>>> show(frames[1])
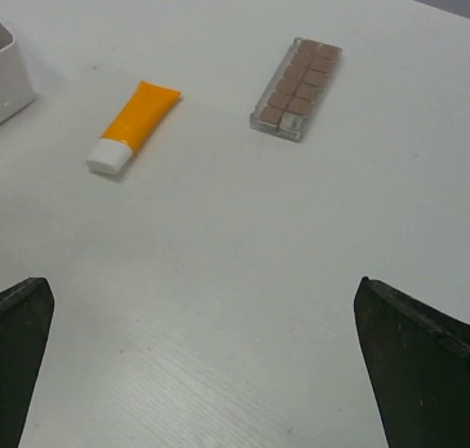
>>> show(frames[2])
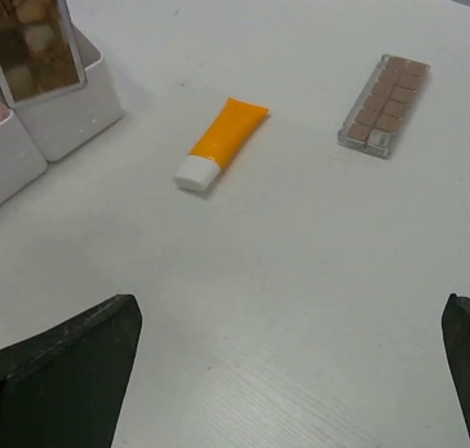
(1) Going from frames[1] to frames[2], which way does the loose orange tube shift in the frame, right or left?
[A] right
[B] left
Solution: [A]
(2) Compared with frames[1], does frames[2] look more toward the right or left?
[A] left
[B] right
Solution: [A]
